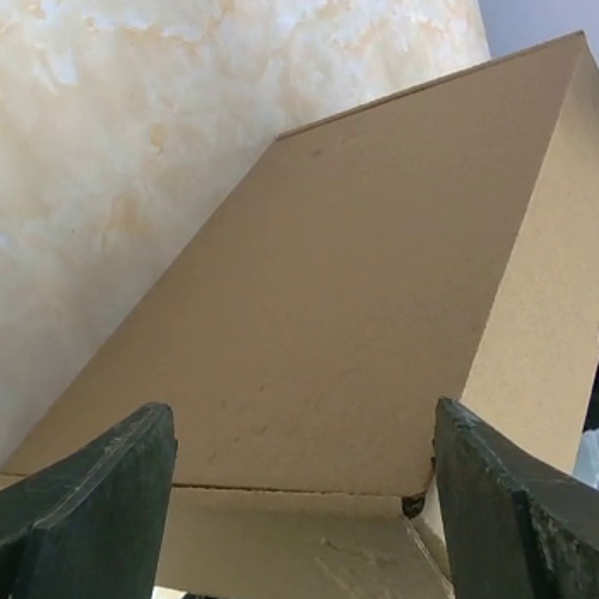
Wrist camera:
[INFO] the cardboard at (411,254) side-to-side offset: right by 0.036 m
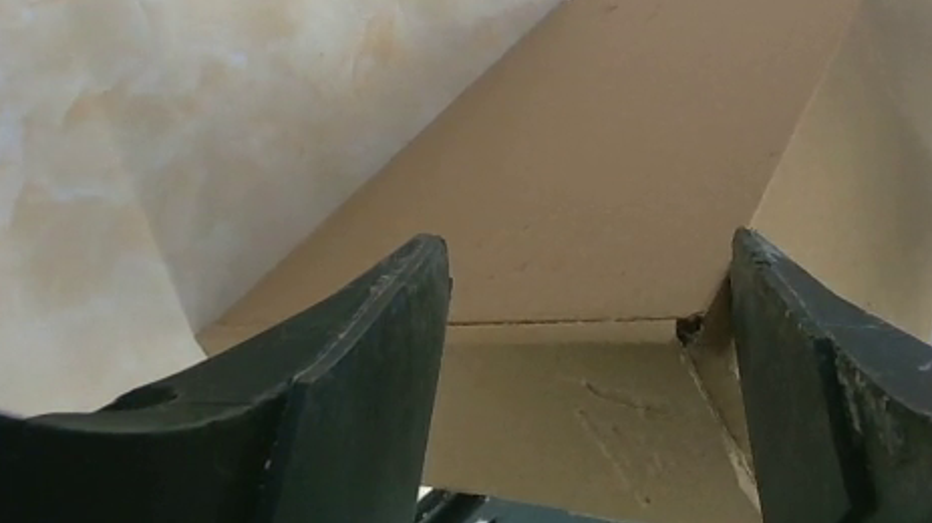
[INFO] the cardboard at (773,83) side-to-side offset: right by 0.051 m
